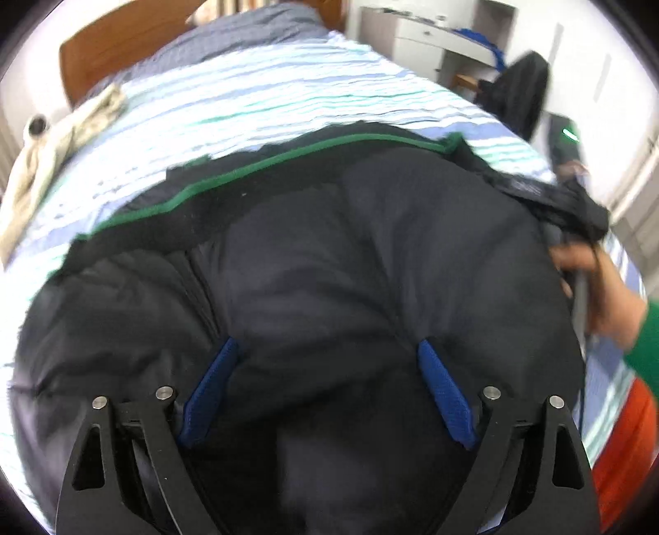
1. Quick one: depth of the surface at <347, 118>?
13.6 inches
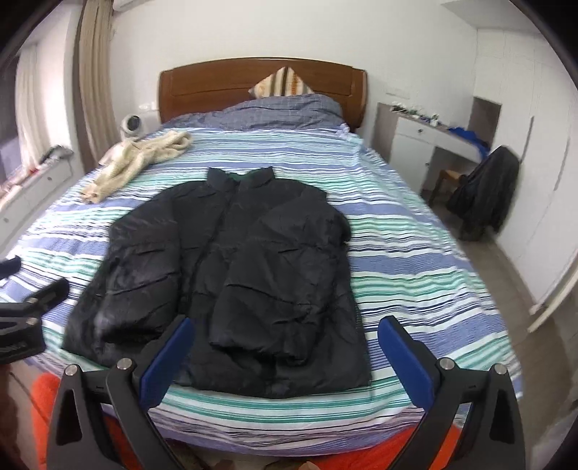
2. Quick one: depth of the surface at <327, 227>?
13.5 inches
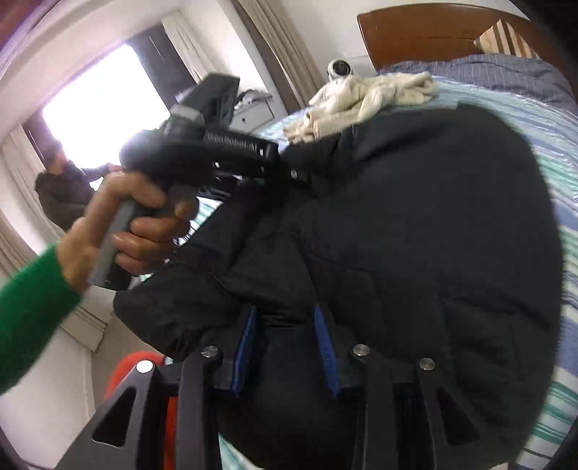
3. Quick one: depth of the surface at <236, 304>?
4.9 inches
